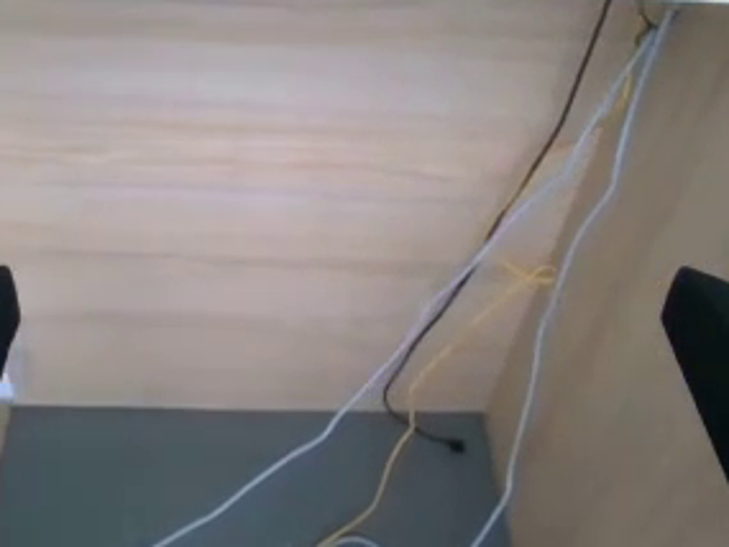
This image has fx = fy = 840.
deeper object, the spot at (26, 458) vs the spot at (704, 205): spot at (26, 458)
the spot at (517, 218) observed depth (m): 1.087
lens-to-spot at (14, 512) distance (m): 1.151
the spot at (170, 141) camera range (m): 0.969
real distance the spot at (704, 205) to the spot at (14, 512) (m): 0.942
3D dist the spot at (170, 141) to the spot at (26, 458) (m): 0.551
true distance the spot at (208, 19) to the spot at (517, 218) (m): 0.445
